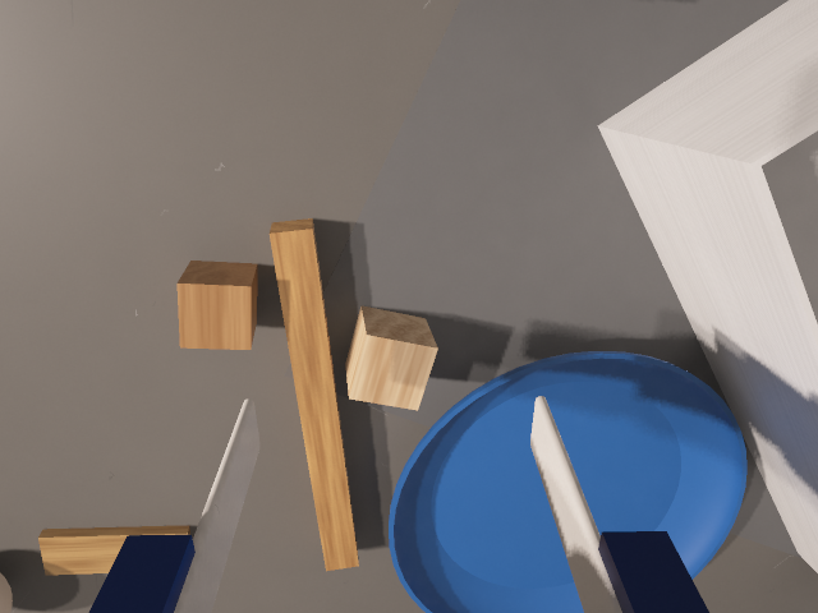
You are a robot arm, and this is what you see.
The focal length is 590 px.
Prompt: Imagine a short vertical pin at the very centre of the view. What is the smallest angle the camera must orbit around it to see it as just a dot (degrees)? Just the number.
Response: 24

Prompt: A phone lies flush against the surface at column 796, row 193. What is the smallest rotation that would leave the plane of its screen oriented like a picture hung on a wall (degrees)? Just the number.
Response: 90

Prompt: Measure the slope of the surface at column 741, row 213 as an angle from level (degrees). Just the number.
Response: 90

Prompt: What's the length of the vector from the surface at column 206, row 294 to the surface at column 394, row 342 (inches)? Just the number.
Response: 3

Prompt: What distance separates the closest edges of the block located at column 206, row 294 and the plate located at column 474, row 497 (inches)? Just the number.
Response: 3

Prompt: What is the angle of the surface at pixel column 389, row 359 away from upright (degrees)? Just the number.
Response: 90

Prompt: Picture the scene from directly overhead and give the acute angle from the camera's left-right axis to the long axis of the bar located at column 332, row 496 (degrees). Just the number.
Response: 86

